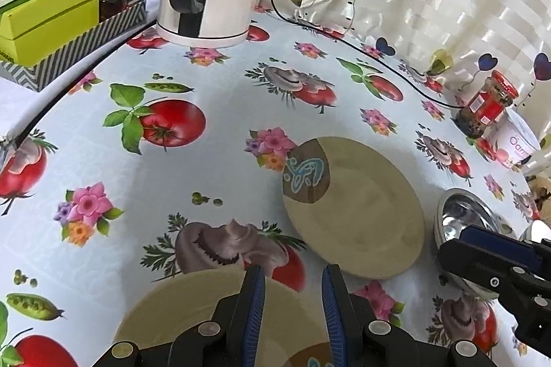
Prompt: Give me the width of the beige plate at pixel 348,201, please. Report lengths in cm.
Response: About 14.8 cm, judging by the image.

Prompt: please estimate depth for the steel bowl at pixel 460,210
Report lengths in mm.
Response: Close to 282 mm.

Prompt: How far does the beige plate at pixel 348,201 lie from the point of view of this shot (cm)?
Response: It's roughly 26.3 cm from the lens.

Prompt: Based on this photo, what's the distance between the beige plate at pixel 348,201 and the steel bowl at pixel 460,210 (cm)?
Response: That's roughly 13.8 cm.

